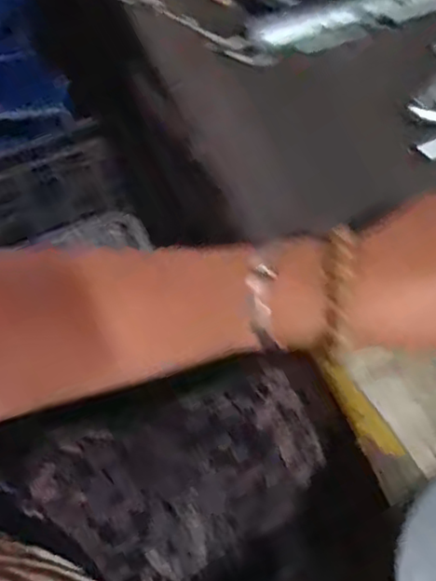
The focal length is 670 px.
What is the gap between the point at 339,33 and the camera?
1.548 ft

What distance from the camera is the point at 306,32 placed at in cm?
46.1

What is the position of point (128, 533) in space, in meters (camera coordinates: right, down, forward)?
(-0.056, 0.158, 0.447)

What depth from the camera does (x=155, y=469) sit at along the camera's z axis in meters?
0.463

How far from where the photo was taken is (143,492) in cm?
45.6

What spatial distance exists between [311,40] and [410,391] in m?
0.258

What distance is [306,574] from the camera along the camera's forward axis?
19.59 inches

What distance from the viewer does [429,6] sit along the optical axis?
18.61 inches

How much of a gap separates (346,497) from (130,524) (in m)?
0.164

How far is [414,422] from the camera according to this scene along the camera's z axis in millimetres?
352

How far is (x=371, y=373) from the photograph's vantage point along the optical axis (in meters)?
0.363

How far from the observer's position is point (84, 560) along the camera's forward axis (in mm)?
445

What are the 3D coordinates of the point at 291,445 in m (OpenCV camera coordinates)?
(0.050, 0.102, 0.440)

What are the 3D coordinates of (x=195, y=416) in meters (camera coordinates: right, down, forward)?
(-0.014, 0.089, 0.481)
